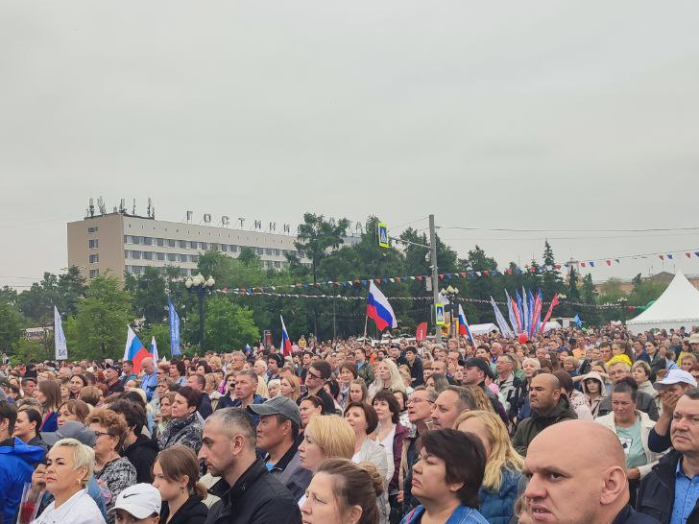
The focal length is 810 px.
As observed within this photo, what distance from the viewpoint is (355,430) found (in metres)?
6.92

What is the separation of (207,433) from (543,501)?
8.05 feet

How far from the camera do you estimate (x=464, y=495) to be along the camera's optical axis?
3811 mm

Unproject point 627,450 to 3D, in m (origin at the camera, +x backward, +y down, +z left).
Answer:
(-6.82, 1.59, -2.33)

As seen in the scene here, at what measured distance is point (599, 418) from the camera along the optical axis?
291 inches

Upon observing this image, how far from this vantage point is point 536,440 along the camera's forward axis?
2656mm

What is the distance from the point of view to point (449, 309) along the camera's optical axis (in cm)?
3877

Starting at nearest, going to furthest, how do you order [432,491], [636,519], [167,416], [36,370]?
[636,519]
[432,491]
[167,416]
[36,370]

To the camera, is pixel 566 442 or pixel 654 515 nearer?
pixel 566 442

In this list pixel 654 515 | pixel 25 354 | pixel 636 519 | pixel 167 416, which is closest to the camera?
pixel 636 519

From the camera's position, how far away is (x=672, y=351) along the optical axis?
1889 cm

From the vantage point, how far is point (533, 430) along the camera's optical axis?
708cm

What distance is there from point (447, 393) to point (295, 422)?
1.38 meters

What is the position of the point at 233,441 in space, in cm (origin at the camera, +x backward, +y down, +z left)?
(-450, 101, 65)

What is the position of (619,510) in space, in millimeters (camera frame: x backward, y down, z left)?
(-2584, 792, -860)

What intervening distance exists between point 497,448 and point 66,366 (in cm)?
1690

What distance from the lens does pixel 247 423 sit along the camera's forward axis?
4.67 m

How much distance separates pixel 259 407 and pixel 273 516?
162 cm

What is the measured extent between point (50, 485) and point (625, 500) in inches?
139

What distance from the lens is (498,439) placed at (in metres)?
5.03

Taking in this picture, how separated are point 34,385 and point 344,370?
6002mm

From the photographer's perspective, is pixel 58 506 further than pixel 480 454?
Yes

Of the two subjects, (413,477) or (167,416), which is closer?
(413,477)
